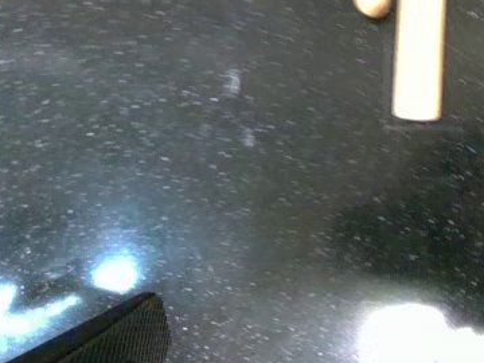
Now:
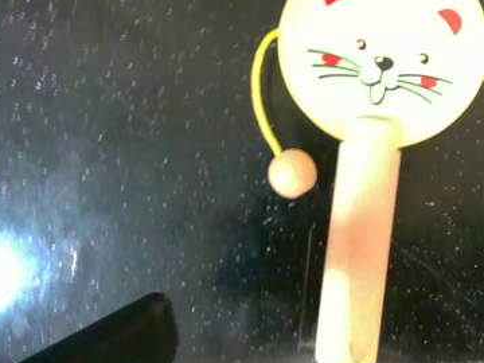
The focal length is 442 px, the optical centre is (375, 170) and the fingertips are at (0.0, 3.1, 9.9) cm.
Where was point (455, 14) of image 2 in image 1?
out of view
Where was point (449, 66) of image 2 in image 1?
out of view
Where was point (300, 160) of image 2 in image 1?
out of view
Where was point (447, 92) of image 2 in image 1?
out of view
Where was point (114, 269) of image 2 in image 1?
[261, 86]
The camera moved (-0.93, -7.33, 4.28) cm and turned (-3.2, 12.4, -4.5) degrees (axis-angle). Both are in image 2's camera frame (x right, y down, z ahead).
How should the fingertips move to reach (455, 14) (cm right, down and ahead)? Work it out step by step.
Match in image 1: out of view, so can't triangulate
Estimated depth ≈ 9.8 cm
Right of the camera = (x − centre x) × depth / focal length = (455 − 375) × 9.8 / 442 = 1.8 cm
Down from the camera = (y − centre y) × depth / focal length = (14 − 170) × 9.8 / 442 = -3.5 cm
From the fingertips = (right, down, depth) − fingertips = (1.8, -3.5, 9.8) − (0.0, 3.1, 9.9) = (1.8, -6.6, -0.1) cm
Between the fingers? no
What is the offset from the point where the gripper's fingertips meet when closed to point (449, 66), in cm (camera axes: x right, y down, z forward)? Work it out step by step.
Match in image 1: out of view, so can't triangulate
Estimated depth ≈ 9.8 cm
Right of the camera = (x − centre x) × depth / focal length = (449 − 375) × 9.8 / 442 = 1.6 cm
Down from the camera = (y − centre y) × depth / focal length = (66 − 170) × 9.8 / 442 = -2.3 cm
From the fingertips = (right, down, depth) − fingertips = (1.6, -2.3, 9.8) − (0.0, 3.1, 9.9) = (1.6, -5.4, -0.1) cm
Between the fingers? no
